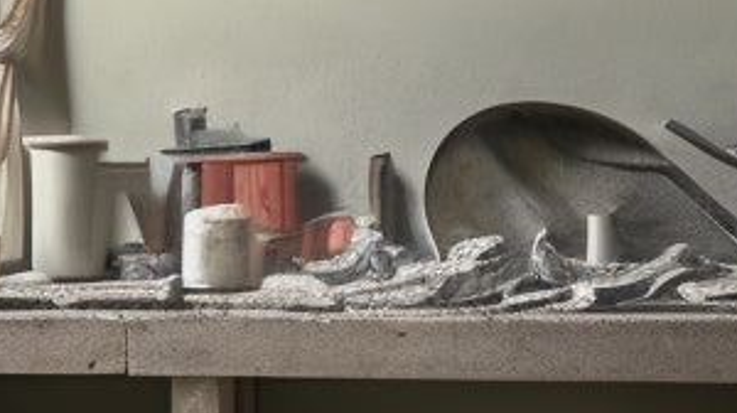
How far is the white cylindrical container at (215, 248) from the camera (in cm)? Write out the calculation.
Edge pixels: (220, 204), (220, 293)
True span ~ 18.9 cm
Span in the image = 293 - 204 = 89 px
Focal length ~ 2170 px
Depth = focal length * true span / span in the image = 2170 * 18.9 / 89 = 460.8 cm
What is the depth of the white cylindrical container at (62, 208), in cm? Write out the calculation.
Edge pixels: (65, 134), (72, 281)
True span ~ 32.5 cm
Span in the image = sqrt((72 - 65)**2 + (281 - 134)**2) = 147 px
Depth = focal length * true span / span in the image = 2170 * 32.5 / 147 = 479.8 cm
